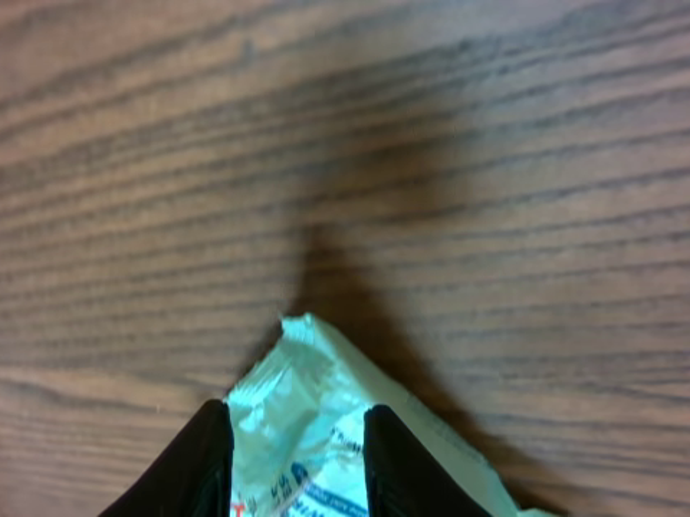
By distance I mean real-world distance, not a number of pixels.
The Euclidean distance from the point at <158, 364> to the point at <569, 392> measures 5.2 inches.
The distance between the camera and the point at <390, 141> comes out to 5.0 inches.
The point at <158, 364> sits 6.2 inches from the camera.
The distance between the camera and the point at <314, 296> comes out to 5.6 inches.
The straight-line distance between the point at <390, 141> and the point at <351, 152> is 0.4 inches.
